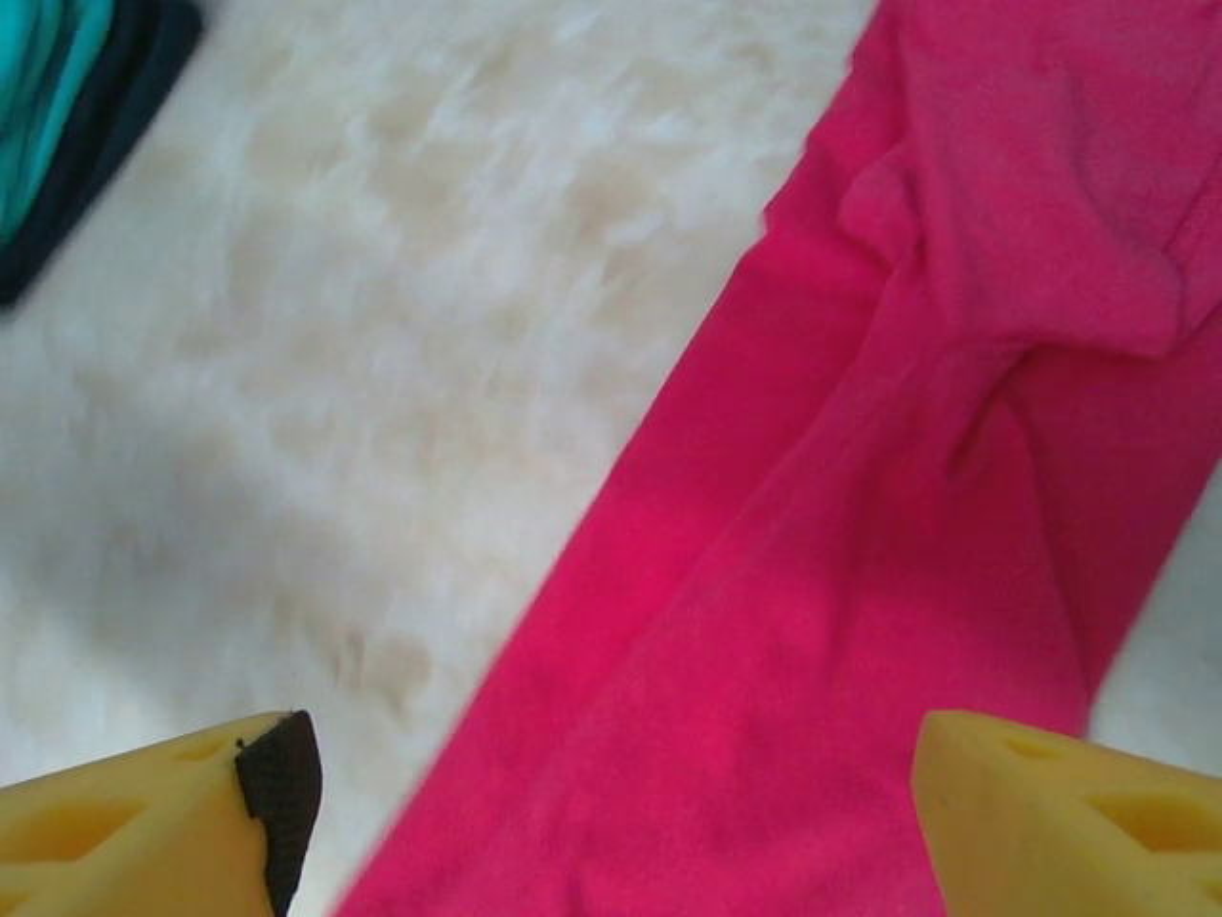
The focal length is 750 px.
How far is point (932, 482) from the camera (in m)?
0.233
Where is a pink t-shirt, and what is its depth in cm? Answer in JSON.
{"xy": [917, 497], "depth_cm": 23.4}
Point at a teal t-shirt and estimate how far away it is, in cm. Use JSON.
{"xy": [58, 98], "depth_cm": 39.8}
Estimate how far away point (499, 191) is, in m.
0.348
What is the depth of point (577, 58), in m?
0.370
